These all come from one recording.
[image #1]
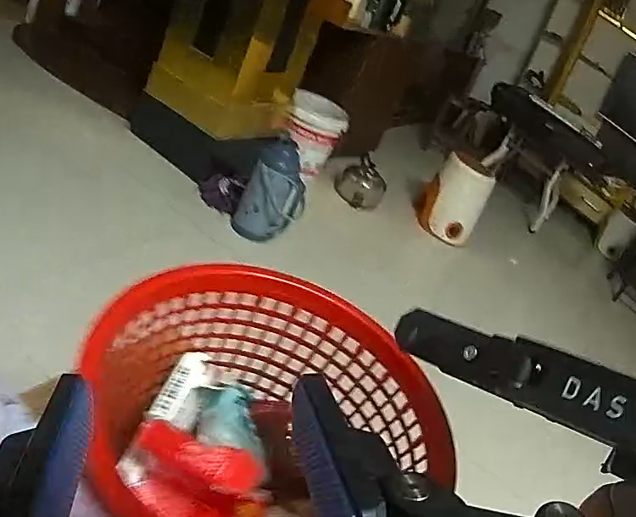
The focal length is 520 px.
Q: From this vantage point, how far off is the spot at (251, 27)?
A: 1.74 metres.
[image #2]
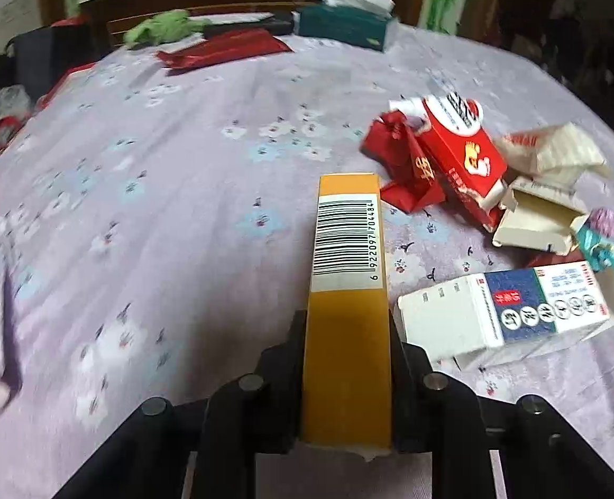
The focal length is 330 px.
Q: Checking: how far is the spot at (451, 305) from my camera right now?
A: 0.12 metres.
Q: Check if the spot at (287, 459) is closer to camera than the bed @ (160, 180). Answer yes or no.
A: Yes.
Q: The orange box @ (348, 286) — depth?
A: 0.10 metres.
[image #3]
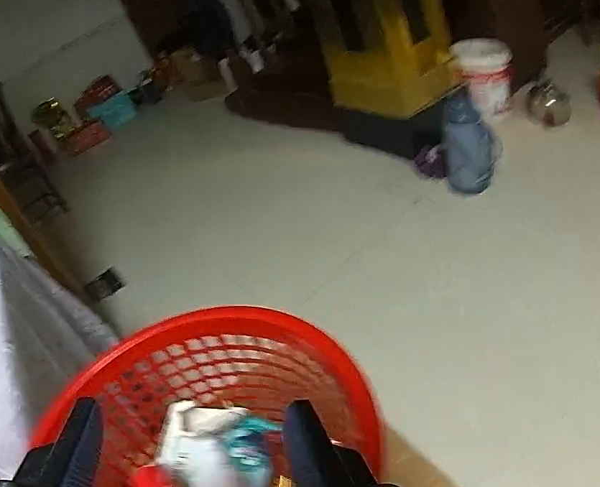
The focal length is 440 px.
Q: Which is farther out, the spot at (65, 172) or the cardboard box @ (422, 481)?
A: The spot at (65, 172).
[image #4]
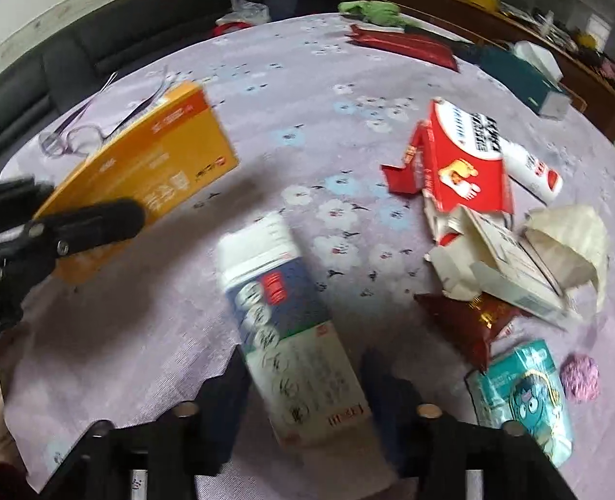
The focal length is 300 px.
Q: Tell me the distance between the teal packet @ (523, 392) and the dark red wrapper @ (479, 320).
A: 0.05 metres.
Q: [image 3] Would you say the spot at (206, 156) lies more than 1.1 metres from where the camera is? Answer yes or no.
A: Yes.
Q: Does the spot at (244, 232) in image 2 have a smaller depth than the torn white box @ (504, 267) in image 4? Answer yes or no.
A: No.
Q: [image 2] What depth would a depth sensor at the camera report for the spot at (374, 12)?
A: 0.39 metres.
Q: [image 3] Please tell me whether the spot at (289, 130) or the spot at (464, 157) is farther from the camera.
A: The spot at (289, 130).
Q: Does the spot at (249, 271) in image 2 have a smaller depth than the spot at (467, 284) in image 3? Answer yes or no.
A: Yes.
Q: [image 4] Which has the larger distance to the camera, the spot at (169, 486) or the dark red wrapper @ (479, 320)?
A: The dark red wrapper @ (479, 320).
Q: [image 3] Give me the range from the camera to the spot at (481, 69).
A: 1.84 metres.
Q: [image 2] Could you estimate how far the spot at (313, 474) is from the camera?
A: 0.11 metres.
